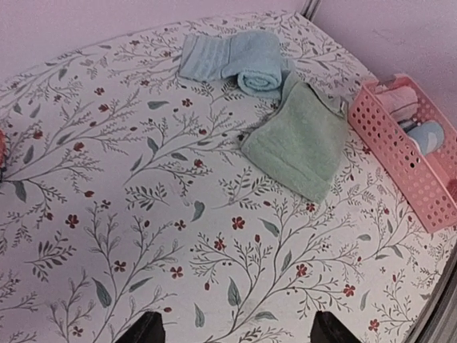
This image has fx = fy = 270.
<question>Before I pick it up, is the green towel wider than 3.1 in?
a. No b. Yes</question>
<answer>b</answer>
